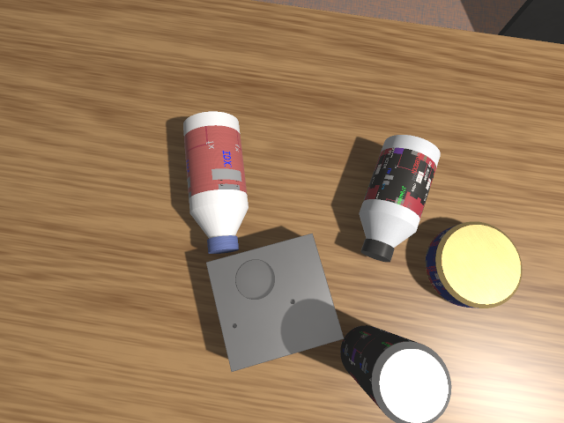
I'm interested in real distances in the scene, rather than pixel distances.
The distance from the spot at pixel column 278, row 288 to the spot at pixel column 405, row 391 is 5.5 inches.
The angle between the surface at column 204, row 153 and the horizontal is 12 deg.
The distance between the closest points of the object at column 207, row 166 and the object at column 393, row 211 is 4.5 inches.
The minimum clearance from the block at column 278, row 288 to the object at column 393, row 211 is 1.7 inches.
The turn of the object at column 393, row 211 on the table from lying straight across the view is 68 deg.
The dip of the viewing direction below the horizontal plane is 77 deg.
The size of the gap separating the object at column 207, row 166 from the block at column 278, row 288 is 0.2 inches.
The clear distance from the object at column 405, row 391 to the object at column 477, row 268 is 2.7 inches.
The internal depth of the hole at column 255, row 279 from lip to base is 0.2 inches.
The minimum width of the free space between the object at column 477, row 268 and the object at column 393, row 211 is 1.0 inches.
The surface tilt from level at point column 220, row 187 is 14 deg.
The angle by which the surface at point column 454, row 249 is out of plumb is 90 deg.
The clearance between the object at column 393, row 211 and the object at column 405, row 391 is 2.5 inches.
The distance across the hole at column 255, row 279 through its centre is 1.5 inches.
